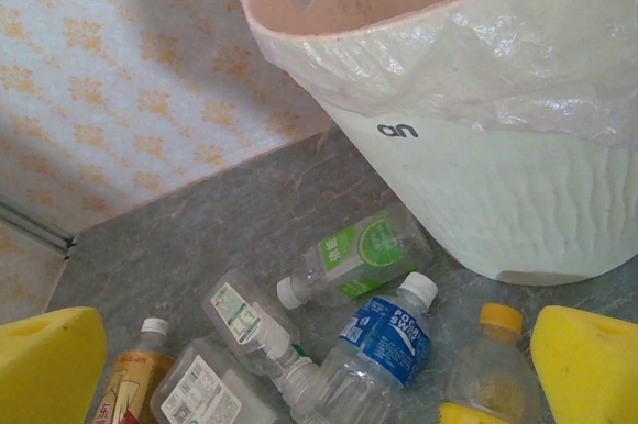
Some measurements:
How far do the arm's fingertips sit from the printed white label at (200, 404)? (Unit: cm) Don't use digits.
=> Thirty-eight centimetres
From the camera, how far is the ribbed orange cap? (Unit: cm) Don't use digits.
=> Thirty-two centimetres
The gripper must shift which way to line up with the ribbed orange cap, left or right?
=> Right
